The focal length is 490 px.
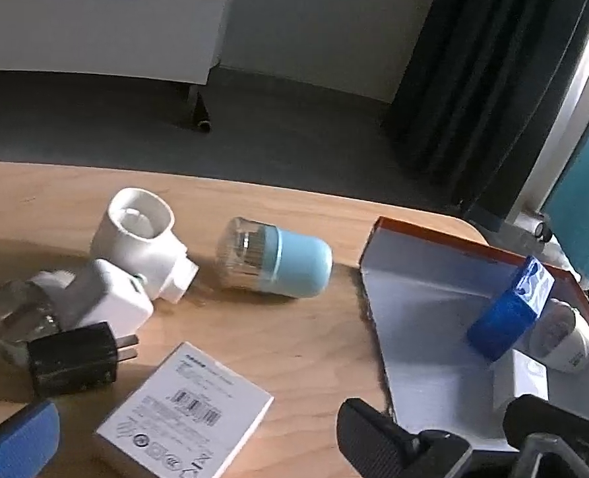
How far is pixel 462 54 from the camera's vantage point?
1.301 meters

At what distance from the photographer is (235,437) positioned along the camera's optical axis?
0.217 m

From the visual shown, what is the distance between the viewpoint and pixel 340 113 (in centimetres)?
168.3

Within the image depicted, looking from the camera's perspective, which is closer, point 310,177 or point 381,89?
point 310,177

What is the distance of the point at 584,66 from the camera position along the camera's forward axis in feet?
3.767

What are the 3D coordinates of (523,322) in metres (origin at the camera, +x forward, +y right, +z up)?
(0.333, 0.171, -0.056)

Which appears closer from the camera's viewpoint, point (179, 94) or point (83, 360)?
point (83, 360)

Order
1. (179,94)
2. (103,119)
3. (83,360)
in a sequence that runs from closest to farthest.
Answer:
(83,360) < (103,119) < (179,94)

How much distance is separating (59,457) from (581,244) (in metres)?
1.502

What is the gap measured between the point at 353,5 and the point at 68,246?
145.1cm

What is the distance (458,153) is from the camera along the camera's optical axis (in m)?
1.362

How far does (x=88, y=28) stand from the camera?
3.098ft

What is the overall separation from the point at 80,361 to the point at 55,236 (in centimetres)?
13.6

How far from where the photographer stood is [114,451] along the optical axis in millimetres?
195

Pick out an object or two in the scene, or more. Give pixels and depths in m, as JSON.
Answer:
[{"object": "white box", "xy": [186, 440], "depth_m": 0.207}]

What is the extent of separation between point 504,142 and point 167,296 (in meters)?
1.141

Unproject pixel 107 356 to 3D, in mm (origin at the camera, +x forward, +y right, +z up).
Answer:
(224, -91, -57)

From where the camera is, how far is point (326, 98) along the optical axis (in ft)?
5.569
